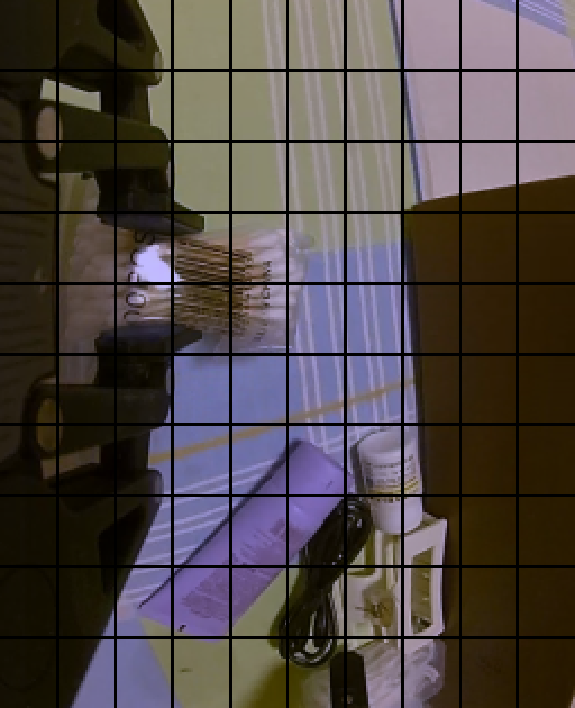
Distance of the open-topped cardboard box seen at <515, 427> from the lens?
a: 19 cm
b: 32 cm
a
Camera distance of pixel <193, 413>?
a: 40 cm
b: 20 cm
b
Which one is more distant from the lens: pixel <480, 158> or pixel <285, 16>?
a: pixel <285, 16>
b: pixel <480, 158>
b
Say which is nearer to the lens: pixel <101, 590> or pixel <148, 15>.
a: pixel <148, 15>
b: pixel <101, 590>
b
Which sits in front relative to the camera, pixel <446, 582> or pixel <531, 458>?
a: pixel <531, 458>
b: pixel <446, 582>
a
